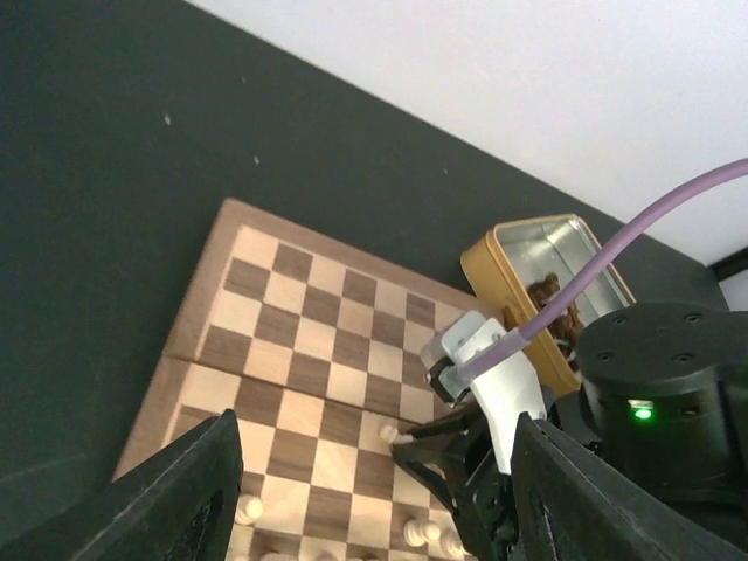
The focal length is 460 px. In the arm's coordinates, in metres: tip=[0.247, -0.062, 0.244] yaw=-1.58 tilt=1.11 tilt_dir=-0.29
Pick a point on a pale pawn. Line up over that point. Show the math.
Pale pawn: pixel (418, 532)
Where the gripper would land: (184, 532)
Gap right in the image: about 0.139 m
Gap up in the image: about 0.005 m
Image right, in the arm's axes = (cos(yaw), sin(yaw)) = (cos(-1.58), sin(-1.58)) = (-0.009, -1.000)
Image up, in the arm's axes = (-sin(yaw), cos(yaw)) = (1.000, -0.009)
Move = gap right * image right + gap up * image up = 0.139 * (-0.009, -1.000) + 0.005 * (1.000, -0.009) = (0.004, -0.139) m
New position = tip + move = (0.247, -0.062) + (0.004, -0.139) = (0.251, -0.201) m
Distance to move = sqrt(0.004^2 + (-0.139)^2) = 0.139 m
Lined up already (within 0.02 m)? 0.139 >= 0.02, so no
